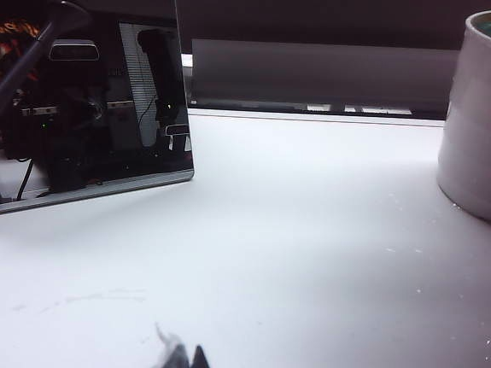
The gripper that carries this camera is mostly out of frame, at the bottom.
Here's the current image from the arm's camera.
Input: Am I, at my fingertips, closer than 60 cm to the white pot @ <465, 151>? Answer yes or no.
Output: Yes.
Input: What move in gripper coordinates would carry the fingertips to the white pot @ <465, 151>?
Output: 19.6 cm right, 3.1 cm down and 22.5 cm forward.
